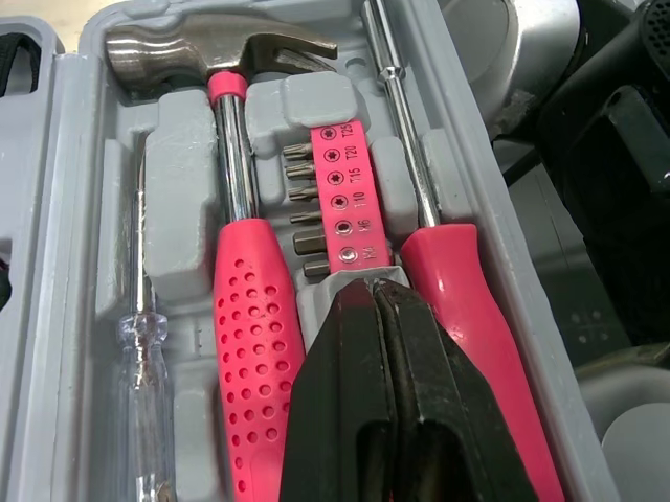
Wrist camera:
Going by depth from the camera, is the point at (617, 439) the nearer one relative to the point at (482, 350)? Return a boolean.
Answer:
False
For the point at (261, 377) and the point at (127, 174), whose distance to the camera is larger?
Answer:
point at (127, 174)
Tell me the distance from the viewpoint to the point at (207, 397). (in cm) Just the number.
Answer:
10.1
